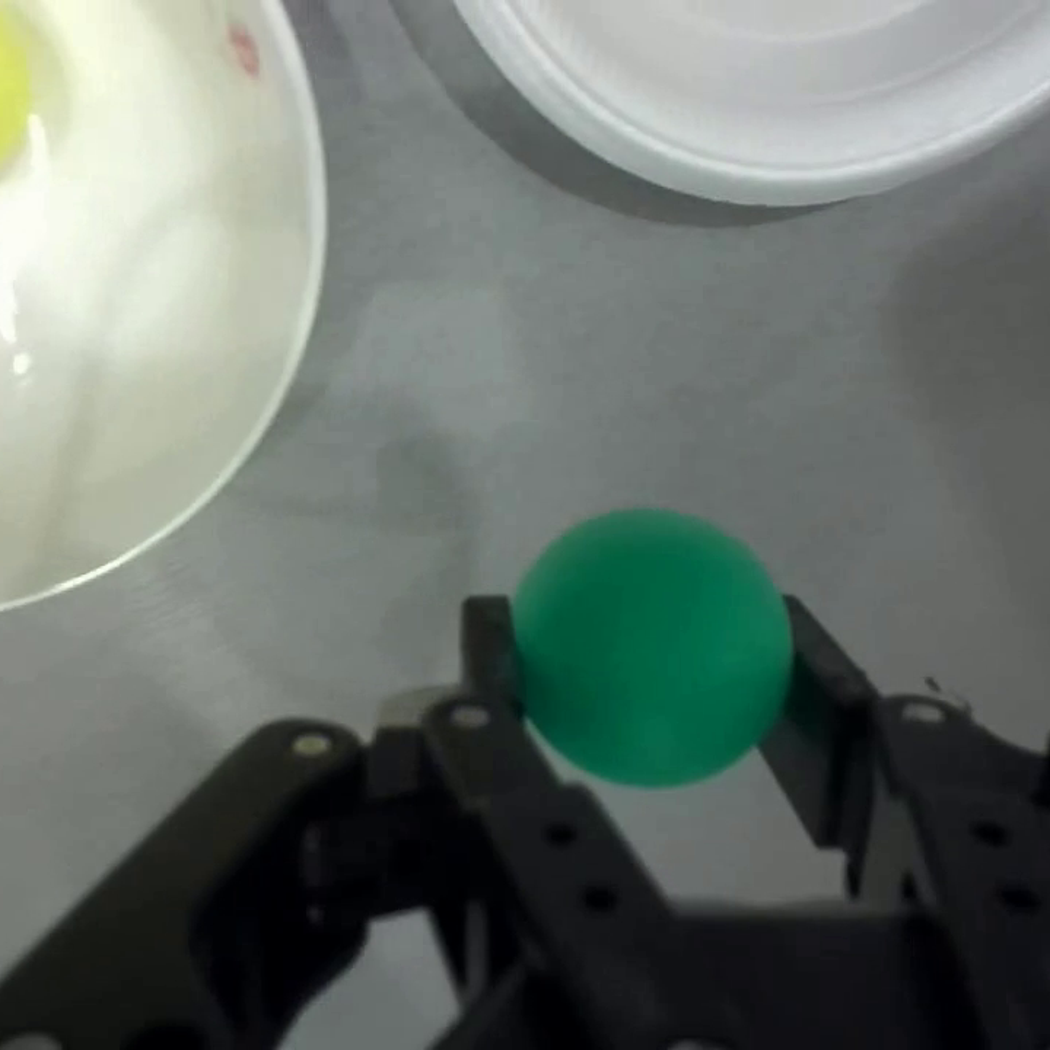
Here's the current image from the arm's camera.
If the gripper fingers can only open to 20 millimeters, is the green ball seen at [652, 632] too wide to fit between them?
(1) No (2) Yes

2

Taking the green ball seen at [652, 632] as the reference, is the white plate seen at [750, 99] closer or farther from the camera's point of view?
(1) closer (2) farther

2

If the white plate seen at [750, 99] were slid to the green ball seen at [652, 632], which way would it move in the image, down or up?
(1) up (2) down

2

